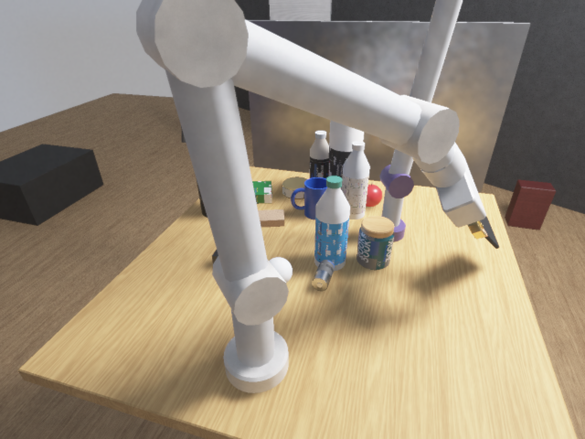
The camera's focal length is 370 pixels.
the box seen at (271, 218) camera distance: 36.6 inches
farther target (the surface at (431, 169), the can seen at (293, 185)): the can seen at (293, 185)
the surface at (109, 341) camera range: 25.0 inches
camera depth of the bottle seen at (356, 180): 35.4 inches
